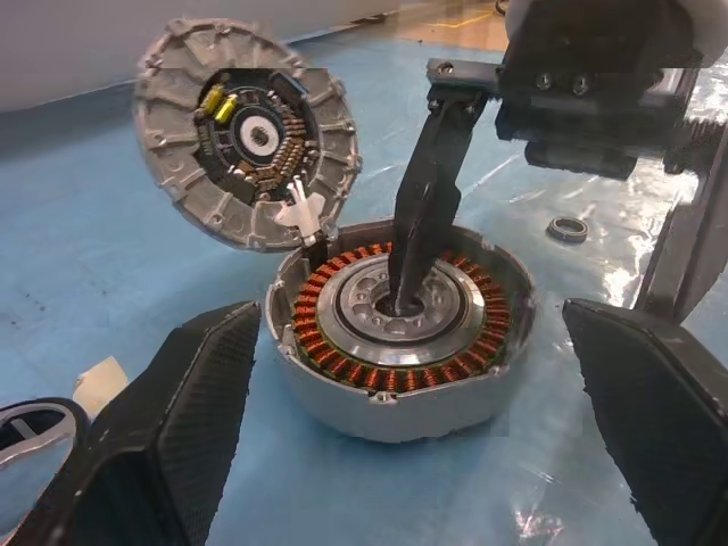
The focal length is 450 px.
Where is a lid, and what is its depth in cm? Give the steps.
Location: (239, 122)
Edges: (137, 77), (347, 196)
Apparent size = √((347 - 137)² + (196 - 77)²) = 241 px
True size ≈ 8.9 cm
Depth = focal length × true size / apparent size = 450 × 8.9 / 241 = 16.6 cm
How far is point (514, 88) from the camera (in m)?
0.129
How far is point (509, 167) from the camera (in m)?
0.308
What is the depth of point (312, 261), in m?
0.183
